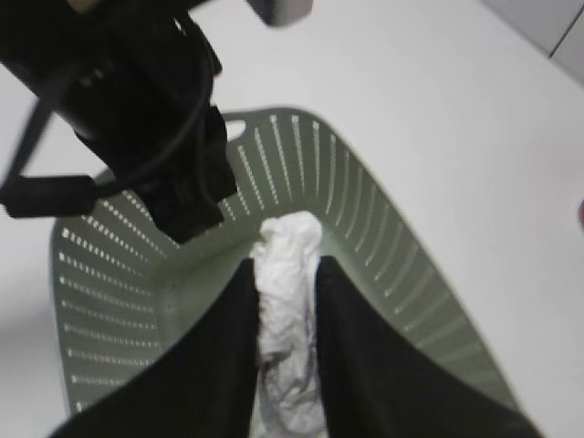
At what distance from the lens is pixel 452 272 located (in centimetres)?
32.3

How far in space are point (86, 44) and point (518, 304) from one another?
30.2 cm

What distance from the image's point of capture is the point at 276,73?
1.382 feet

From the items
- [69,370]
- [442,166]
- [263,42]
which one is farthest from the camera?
[263,42]

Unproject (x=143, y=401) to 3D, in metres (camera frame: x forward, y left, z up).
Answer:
(0.063, 0.021, -0.028)

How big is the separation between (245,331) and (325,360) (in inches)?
0.98

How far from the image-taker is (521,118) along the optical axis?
374 millimetres

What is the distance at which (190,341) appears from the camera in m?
0.081

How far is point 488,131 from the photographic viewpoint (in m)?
0.371

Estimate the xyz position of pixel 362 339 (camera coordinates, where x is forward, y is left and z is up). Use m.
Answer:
(0.080, -0.012, -0.025)

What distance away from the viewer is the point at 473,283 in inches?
12.54

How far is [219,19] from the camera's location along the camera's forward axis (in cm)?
45.7

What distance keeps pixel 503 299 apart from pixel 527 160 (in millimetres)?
118

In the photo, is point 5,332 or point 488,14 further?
point 488,14

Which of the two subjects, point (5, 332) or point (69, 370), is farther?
point (5, 332)

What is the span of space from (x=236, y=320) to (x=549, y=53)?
43.0 centimetres

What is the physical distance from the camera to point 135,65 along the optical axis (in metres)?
0.146
